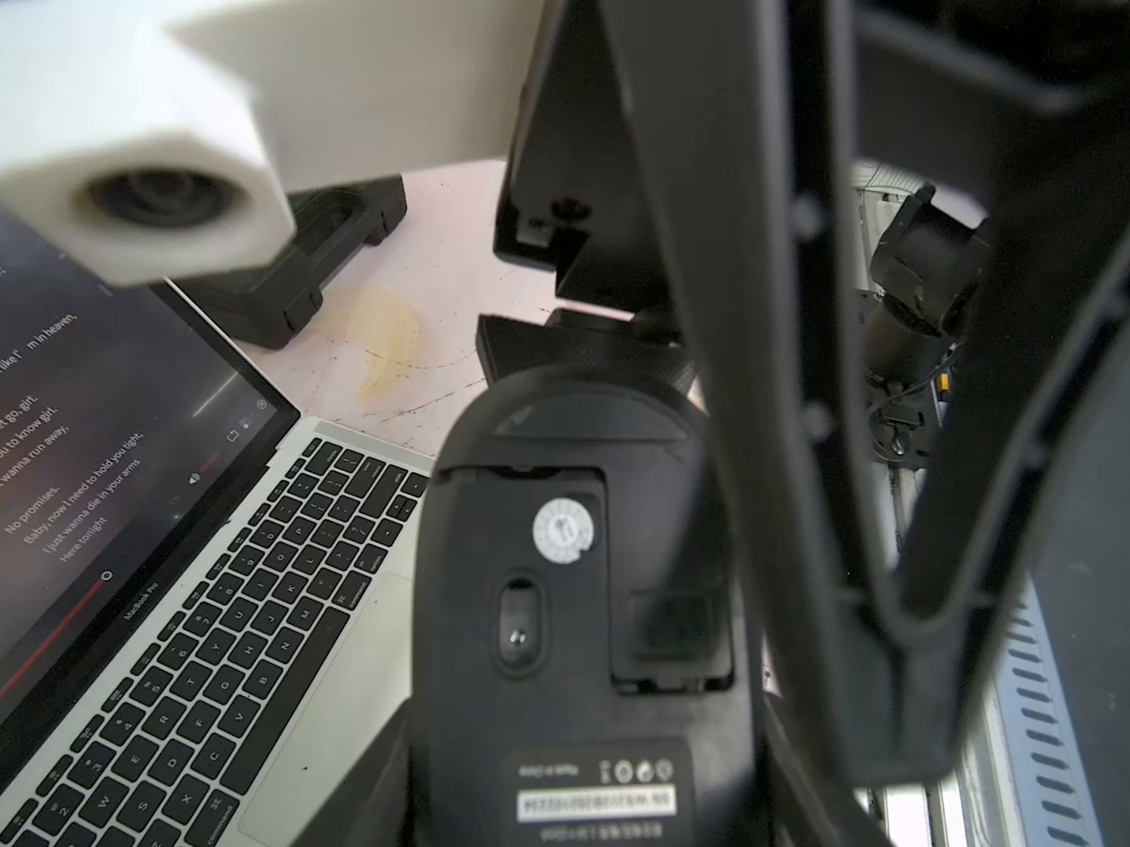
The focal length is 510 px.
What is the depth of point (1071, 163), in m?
0.05
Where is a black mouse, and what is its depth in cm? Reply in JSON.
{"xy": [559, 624], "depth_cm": 7.9}
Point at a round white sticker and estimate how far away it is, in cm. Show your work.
Pixel: (563, 530)
Edge pixels: (538, 550), (587, 509)
Size in the image = sqrt((587 - 538)**2 + (550 - 509)**2) = 64 px
True size ~ 1.0 cm
Distance = focal length * true size / size in the image = 510 * 1.0 / 64 = 8.0 cm
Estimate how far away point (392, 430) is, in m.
0.41
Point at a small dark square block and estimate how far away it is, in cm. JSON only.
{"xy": [671, 624], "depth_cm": 8.1}
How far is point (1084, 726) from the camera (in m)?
0.30
